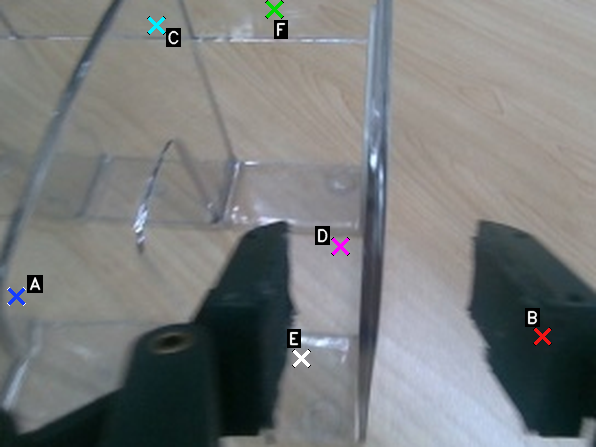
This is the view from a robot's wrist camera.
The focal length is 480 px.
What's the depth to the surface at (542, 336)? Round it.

about 3 in

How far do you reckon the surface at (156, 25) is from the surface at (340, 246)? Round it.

about 9 in

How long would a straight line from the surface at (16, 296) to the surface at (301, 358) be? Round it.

about 6 in

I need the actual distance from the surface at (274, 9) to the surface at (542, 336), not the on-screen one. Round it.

about 13 in

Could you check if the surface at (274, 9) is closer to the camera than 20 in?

yes

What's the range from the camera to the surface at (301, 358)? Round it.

about 8 in

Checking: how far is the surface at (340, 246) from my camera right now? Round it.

about 9 in

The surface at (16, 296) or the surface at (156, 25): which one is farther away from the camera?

the surface at (156, 25)

